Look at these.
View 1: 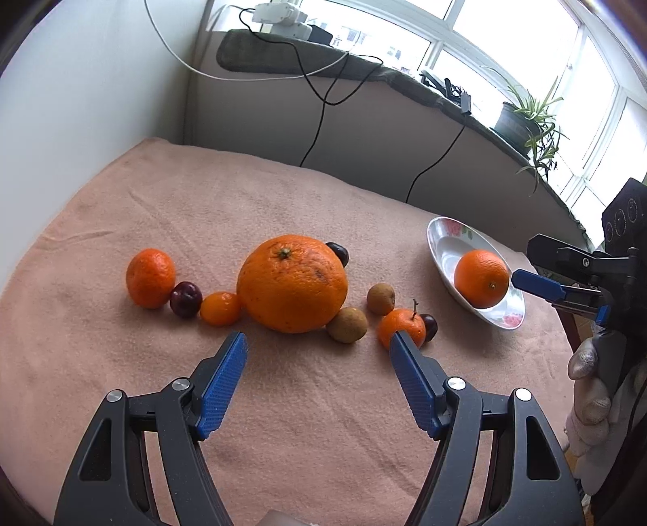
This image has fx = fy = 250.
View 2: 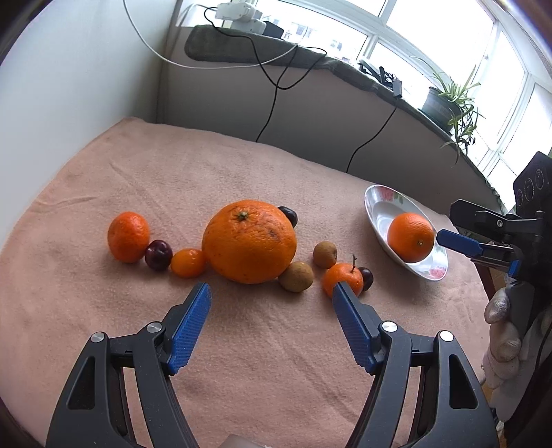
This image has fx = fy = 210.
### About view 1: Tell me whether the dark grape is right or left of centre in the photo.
left

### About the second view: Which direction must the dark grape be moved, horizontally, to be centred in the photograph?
right

